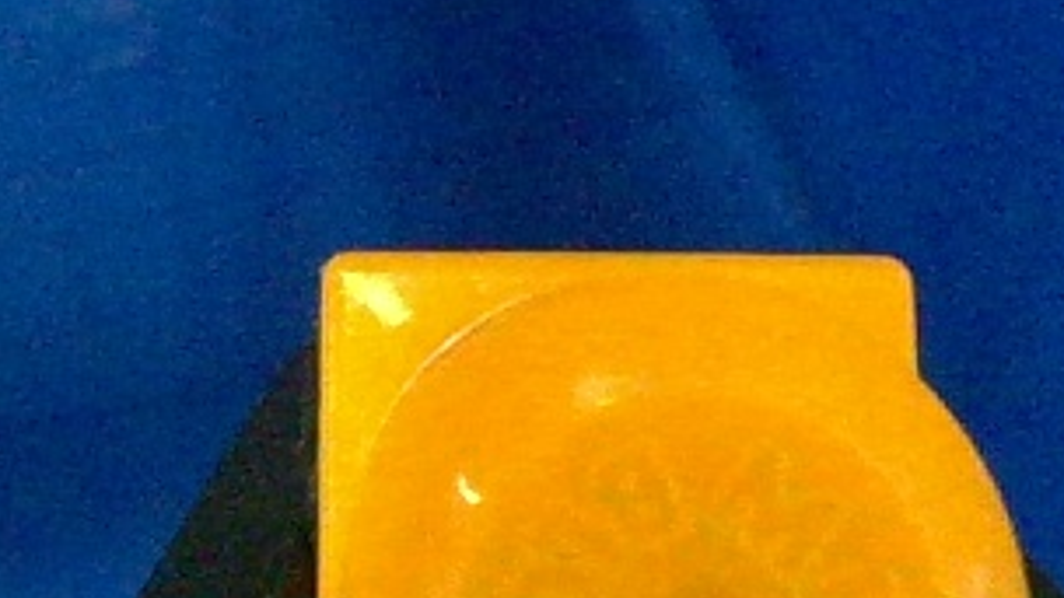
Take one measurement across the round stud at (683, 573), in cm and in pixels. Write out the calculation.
Real size: about 3.3 cm
Endpoints: (316, 573), (1027, 573)
Apparent size = 1027 - 316 = 711 px
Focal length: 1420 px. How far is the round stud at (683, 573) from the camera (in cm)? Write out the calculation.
Distance from the camera = focal length * real size / apparent size = 1420 * 3.3 / 711 = 6.6 cm
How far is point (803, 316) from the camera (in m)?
0.068
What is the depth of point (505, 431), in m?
0.067
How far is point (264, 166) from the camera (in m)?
0.456
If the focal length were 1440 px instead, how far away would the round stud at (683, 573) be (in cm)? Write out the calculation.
Distance from the camera = focal length * real size / apparent size = 1440 * 3.3 / 711 = 6.7 cm
